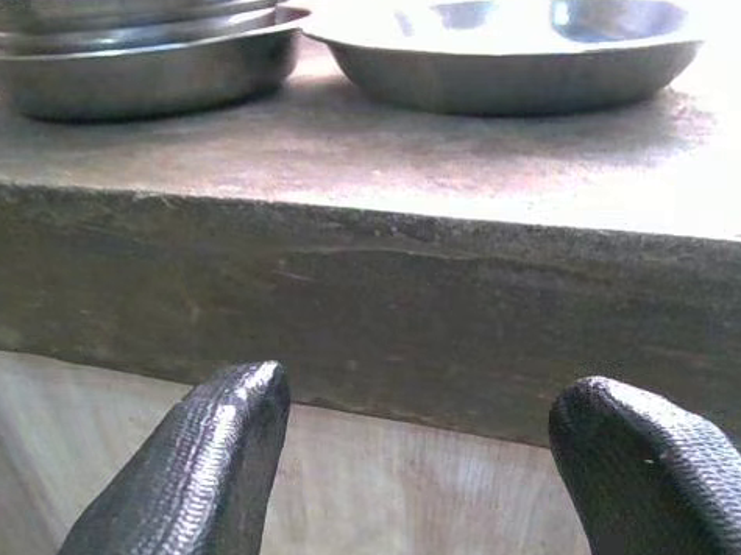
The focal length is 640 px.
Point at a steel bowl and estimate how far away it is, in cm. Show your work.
Pixel: (442, 70)
Edge pixels: (333, 53), (694, 53)
Span in pixels = 694 − 333 = 361 px
Physical span ≈ 14.0 cm
Distance from the camera = focal length × physical span / span in pixels = 640 × 14.0 / 361 = 24.8 cm
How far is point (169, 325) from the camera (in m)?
0.229
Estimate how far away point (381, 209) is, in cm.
18.0
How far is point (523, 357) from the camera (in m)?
0.191
